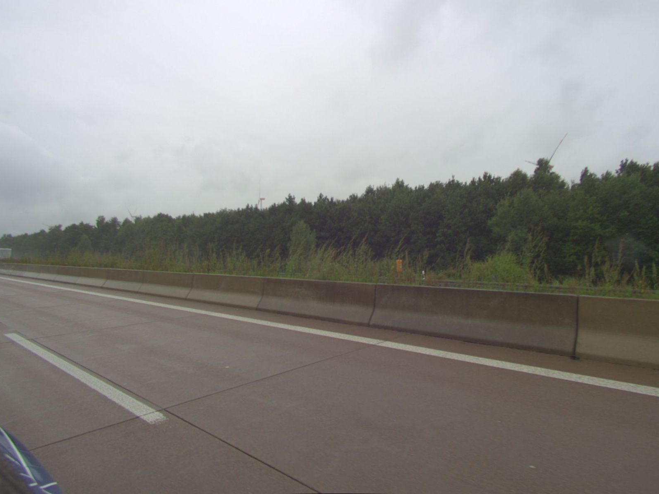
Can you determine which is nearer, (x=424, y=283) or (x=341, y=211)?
(x=424, y=283)

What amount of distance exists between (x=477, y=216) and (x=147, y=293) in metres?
51.5

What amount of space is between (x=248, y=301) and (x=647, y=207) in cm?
4977

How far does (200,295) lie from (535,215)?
51538 millimetres

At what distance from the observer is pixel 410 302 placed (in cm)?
740

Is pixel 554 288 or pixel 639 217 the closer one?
pixel 554 288

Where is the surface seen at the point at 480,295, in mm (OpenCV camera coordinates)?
(2436, 762, 6562)

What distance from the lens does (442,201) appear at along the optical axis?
59.1 m

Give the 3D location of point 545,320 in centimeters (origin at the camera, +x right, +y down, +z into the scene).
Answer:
(311, 104, 583)

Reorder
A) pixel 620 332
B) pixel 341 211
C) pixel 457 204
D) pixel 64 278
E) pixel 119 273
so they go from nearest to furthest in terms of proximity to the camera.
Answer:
1. pixel 620 332
2. pixel 119 273
3. pixel 64 278
4. pixel 457 204
5. pixel 341 211

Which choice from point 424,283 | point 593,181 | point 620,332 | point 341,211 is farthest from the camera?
point 341,211

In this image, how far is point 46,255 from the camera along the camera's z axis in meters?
29.8

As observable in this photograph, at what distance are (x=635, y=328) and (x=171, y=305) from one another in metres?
10.8

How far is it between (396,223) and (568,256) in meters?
24.4

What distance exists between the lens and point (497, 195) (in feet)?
213

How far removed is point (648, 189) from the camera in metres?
45.0

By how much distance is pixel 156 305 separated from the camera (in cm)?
1175

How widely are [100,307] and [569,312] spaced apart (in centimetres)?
1124

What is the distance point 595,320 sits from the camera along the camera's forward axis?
545 centimetres

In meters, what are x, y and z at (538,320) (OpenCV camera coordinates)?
(3.03, 1.03, 5.89)

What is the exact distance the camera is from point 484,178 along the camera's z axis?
225ft

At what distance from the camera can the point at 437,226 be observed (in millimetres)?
60668

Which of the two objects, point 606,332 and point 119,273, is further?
point 119,273
